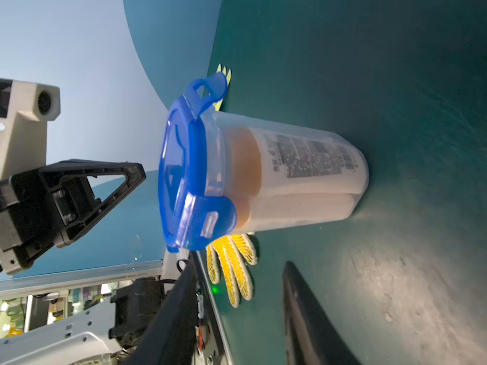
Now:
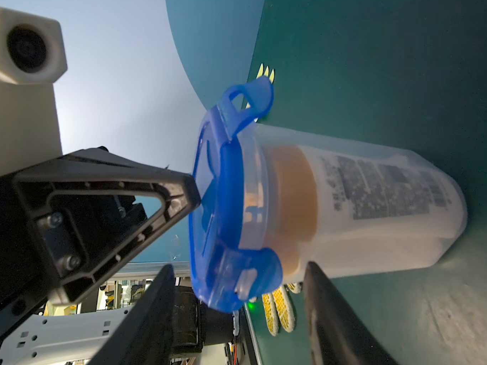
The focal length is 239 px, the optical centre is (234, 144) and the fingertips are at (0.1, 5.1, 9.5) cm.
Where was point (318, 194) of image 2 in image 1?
[262, 160]
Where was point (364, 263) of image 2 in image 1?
[297, 213]
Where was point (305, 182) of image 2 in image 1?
[252, 152]
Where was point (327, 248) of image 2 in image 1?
[270, 201]
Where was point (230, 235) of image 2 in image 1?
[197, 188]
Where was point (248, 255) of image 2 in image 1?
[211, 200]
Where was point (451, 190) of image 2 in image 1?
[358, 158]
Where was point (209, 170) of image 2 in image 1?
[178, 145]
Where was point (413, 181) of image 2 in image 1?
[331, 151]
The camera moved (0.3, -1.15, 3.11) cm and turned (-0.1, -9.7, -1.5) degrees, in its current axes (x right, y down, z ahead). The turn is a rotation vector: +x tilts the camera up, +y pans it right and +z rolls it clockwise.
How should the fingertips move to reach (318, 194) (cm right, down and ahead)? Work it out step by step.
In image 1: (262, 160)
Lens distortion: small
With the camera's turn undone = (262, 160) rotated by (0.1, 9.7, 1.5) degrees = (304, 161)
Parallax in y = 161 - 194 = -33 px
Pixels from centre = 161 - 144 = 17 px
Depth = (focal length * move down - pixels from centre * move ahead) / parallax = (239 * (-1.15) - 17 * 3.11) / (-33) = (-274.85 - 52.87) / (-33) = -327.72 / (-33) = 9.9 cm
Right of the camera: about 3.5 cm
Down from the camera: about 1.9 cm
From the fingertips = (right, down, depth) - fingertips = (3.5, 1.9, 9.9) - (0.1, 5.1, 9.5) = (3.4, -3.2, 0.4) cm
Would closing now pinch that exact spot? no
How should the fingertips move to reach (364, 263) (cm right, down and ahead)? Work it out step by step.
In image 1: (297, 213)
Lens distortion: small
With the camera's turn undone = (297, 213) rotated by (0.1, 9.7, 1.5) degrees = (341, 219)
Parallax in y = 219 - 263 = -44 px
Pixels from centre = 219 - 144 = 75 px
Depth = (focal length * move down - pixels from centre * move ahead) / parallax = (239 * (-1.15) - 75 * 3.11) / (-44) = (-274.85 - 233.25) / (-44) = -508.1 / (-44) = 11.5 cm
Right of the camera: about 6.3 cm
Down from the camera: about 5.4 cm
From the fingertips = (right, down, depth) - fingertips = (6.3, 5.4, 11.5) - (0.1, 5.1, 9.5) = (6.2, 0.3, 2.0) cm
Would closing now pinch that exact spot? no
